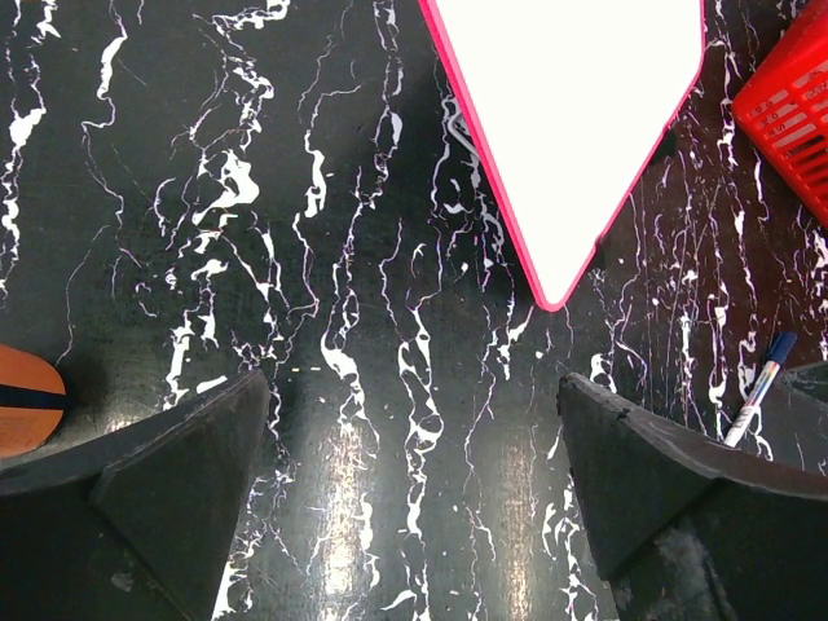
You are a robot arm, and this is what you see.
Left or right of the gripper: the whiteboard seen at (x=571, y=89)?

right

Quick check: fingertips to the whiteboard, along the approach axis, how far?

9.6 inches

